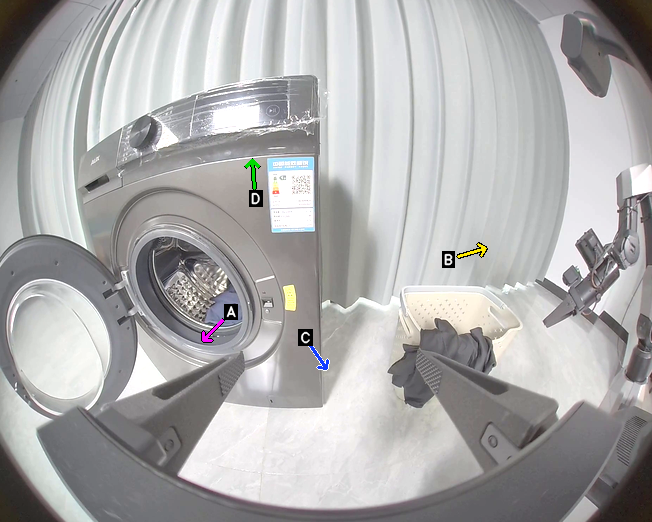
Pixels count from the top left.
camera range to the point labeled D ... 233 millimetres
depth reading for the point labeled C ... 690 millimetres
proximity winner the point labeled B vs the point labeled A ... the point labeled A
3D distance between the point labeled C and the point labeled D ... 751 millimetres
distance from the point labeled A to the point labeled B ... 1570 millimetres
